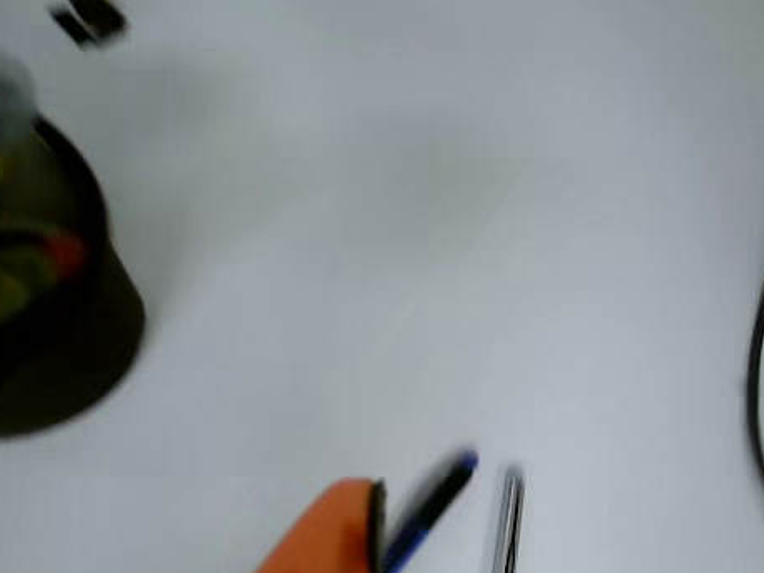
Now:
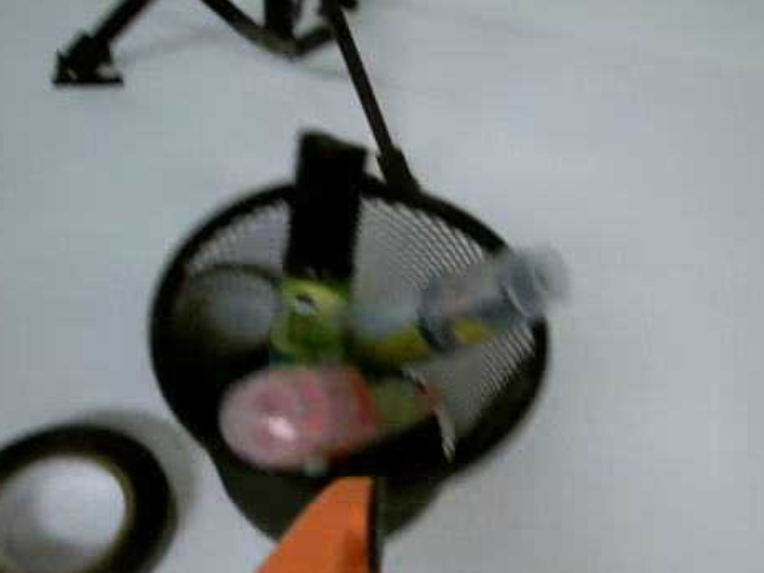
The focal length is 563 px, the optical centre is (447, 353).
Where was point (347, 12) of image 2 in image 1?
out of view
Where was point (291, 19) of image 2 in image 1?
out of view
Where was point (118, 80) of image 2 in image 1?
out of view
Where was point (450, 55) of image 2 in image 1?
out of view
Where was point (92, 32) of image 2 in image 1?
out of view
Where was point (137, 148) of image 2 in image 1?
out of view
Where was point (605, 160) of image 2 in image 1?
out of view
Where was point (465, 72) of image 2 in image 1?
out of view
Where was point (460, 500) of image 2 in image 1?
[160, 375]
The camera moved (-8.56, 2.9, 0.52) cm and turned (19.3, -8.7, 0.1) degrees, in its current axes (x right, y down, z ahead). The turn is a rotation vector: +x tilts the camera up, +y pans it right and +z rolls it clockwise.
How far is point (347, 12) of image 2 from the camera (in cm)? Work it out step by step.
In image 1: out of view, so can't triangulate
Estimated depth: about 35.2 cm
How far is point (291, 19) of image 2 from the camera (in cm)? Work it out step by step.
In image 1: out of view, so can't triangulate
Estimated depth: about 29.3 cm
